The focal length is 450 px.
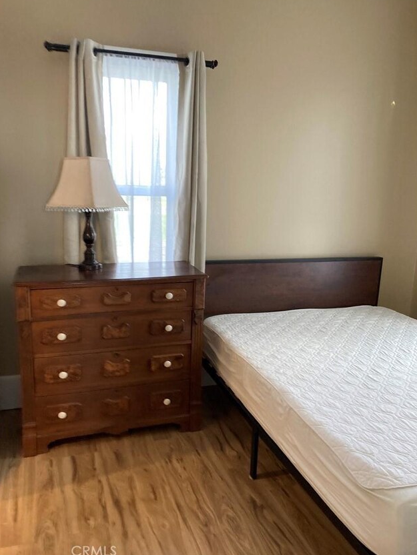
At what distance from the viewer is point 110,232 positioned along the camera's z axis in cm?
265

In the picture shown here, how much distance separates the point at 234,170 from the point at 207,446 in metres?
1.69

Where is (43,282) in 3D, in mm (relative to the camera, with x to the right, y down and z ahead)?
(-788, 25, 2171)

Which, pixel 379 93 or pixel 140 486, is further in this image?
pixel 379 93

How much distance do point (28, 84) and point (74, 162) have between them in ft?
1.88

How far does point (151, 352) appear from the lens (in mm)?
2447

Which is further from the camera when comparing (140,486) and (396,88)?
(396,88)

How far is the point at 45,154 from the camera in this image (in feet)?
8.43

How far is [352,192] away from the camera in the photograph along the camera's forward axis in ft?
10.7

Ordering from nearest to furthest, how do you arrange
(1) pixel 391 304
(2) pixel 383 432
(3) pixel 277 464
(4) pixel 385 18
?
(2) pixel 383 432, (3) pixel 277 464, (4) pixel 385 18, (1) pixel 391 304

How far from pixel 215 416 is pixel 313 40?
246 centimetres

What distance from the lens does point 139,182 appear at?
273cm

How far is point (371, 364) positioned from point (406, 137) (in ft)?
6.30

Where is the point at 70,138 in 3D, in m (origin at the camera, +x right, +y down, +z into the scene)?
(-0.76, -0.77, 2.50)

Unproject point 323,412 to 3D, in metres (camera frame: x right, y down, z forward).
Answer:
(0.43, 0.51, 1.72)

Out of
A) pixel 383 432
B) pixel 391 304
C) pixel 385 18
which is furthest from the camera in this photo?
pixel 391 304

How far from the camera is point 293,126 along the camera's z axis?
9.84 ft

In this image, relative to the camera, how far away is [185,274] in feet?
8.00

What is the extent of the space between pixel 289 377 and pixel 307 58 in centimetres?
210

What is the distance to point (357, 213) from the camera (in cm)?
331

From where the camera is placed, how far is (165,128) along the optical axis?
2720 mm

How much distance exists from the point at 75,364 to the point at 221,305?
1.05 meters

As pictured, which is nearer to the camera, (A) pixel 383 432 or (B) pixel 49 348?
(A) pixel 383 432
